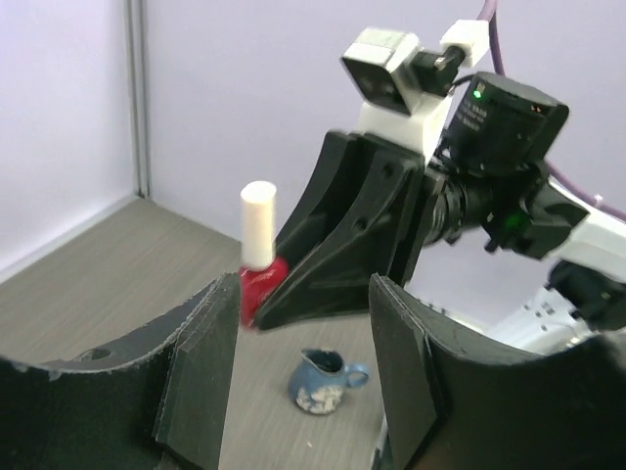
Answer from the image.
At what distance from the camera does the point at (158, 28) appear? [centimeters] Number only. 75.9
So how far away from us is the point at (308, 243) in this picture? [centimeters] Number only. 24.5
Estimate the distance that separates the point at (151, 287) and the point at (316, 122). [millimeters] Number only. 451
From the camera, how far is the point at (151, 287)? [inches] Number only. 29.1
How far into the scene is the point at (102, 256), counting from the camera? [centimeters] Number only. 77.5
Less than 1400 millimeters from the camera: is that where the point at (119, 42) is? yes
